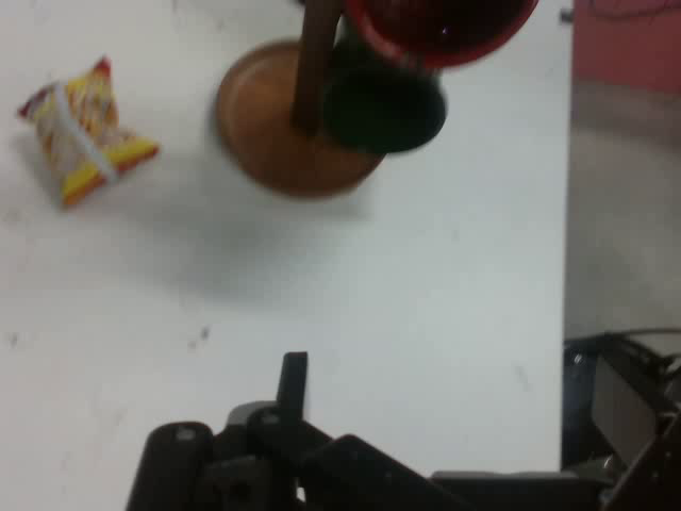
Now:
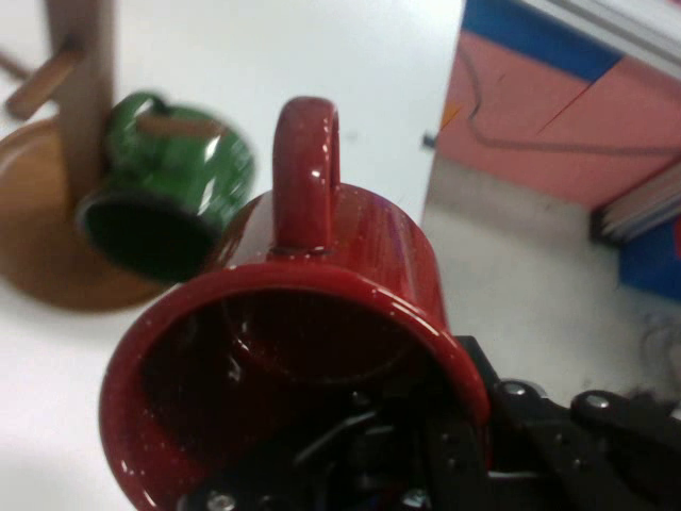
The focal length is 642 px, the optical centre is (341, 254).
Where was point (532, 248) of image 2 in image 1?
[653, 147]
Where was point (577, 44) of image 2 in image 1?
out of view
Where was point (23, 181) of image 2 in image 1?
[248, 102]
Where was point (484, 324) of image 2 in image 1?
[617, 225]
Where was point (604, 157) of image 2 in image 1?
out of view
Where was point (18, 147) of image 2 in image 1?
[239, 77]
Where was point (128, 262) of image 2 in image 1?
[348, 142]
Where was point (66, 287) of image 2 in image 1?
[298, 177]
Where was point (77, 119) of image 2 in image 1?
[317, 16]
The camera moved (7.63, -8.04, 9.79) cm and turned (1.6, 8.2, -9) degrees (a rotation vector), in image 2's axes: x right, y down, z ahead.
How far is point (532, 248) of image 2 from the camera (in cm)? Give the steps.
In image 1: (653, 147)
Lens distortion: small
With the camera's turn undone = (653, 147) rotated by (-1.6, -8.2, 9) degrees = (556, 211)
Disparity in y = 211 − 248 = -37 px
Pixels from centre = 211 − 254 = -43 px
Depth = (focal length × move down − pixels from centre × move ahead) / disparity = (642 × (-8.04) − (-43) × 9.79) / (-37) = (-5161.68 − (-420.97)) / (-37) = -4740.71 / (-37) = 128.1 cm
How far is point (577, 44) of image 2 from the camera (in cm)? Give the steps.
In image 1: out of view, so can't triangulate
Estimated depth ≈ 98.5 cm
